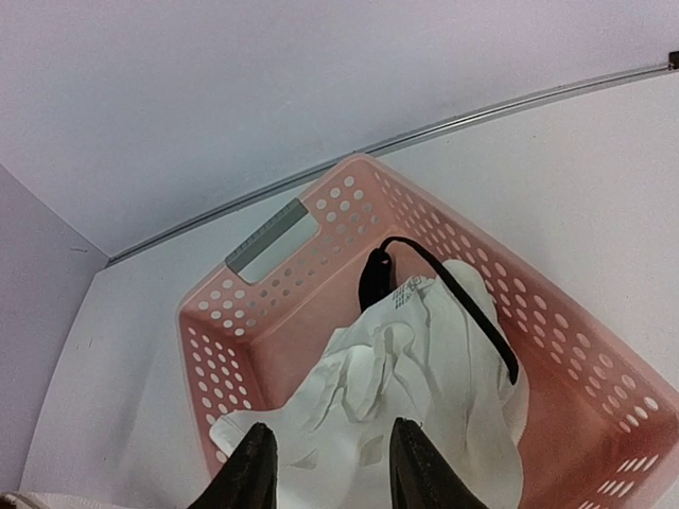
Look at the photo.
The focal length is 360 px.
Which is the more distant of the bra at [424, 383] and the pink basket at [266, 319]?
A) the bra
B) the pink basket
B
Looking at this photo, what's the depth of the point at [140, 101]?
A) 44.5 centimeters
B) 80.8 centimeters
A
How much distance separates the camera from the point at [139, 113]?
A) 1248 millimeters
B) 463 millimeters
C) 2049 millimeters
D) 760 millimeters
B
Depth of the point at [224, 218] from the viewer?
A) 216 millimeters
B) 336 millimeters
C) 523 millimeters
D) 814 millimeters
C
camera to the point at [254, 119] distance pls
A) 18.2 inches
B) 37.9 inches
A
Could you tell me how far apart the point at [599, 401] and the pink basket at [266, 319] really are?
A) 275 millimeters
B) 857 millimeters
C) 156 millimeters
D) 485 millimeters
A
